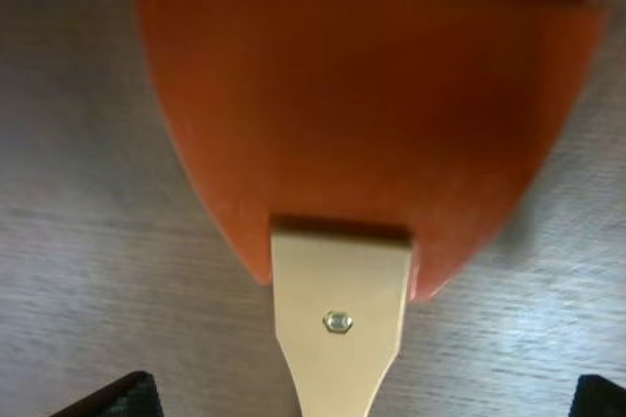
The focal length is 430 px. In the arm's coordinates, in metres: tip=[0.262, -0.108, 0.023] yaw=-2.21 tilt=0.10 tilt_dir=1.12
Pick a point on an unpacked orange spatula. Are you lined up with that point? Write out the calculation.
Unpacked orange spatula: at (366, 112)
Where the gripper would land: (367, 338)
Gap right in the picture ≈ -0.001 m
Gap up in the picture ≈ 0.057 m
Picture right, in the arm's axes = (cos(yaw), sin(yaw)) = (cos(-2.21), sin(-2.21)) = (-0.597, -0.803)
Picture up, in the arm's axes = (-sin(yaw), cos(yaw)) = (0.803, -0.597)
Move = gap right × picture right + gap up × picture up = -0.001 × (-0.597, -0.803) + 0.057 × (0.803, -0.597) = (0.046, -0.033) m
Goal = tip + move = (0.262, -0.108) + (0.046, -0.033) = (0.308, -0.141) m
Distance to move = √(0.046² + (-0.033)²) = 0.057 m
Lined up (within 0.02 m)? 0.057 ≥ 0.02, so no
